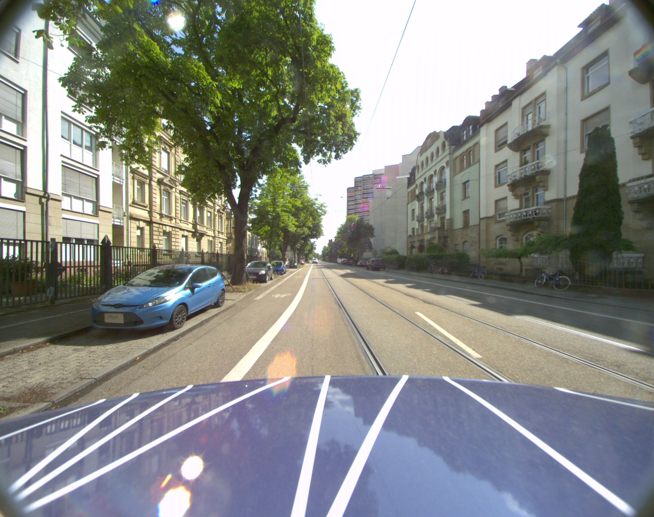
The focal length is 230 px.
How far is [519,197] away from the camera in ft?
64.8

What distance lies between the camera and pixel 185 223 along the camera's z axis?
24895mm

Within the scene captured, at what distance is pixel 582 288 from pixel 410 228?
1349 inches

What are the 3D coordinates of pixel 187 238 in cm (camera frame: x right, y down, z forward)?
(-1551, -252, 2535)

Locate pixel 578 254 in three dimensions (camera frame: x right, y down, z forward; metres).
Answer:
(11.75, -0.30, 10.80)

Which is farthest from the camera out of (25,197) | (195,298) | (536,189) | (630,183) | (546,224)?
(536,189)

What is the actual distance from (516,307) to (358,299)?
5537 mm

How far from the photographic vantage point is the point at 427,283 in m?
15.5

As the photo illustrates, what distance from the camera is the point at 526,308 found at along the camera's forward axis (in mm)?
7828

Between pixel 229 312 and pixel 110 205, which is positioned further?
pixel 110 205

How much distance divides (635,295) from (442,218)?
25026 mm

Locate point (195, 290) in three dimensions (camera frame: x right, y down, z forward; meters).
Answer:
(-3.40, 0.76, 5.88)

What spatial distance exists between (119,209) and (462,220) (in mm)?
33609

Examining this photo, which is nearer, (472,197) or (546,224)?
(546,224)

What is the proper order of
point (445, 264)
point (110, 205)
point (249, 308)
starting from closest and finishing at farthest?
point (249, 308)
point (110, 205)
point (445, 264)

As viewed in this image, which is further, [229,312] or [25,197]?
[25,197]

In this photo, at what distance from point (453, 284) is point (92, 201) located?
23724 millimetres

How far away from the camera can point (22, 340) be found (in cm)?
451

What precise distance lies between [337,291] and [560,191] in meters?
18.4

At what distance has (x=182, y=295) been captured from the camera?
578 cm

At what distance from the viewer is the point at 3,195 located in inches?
413

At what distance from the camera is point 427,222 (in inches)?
1410

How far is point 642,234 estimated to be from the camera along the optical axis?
12365 mm
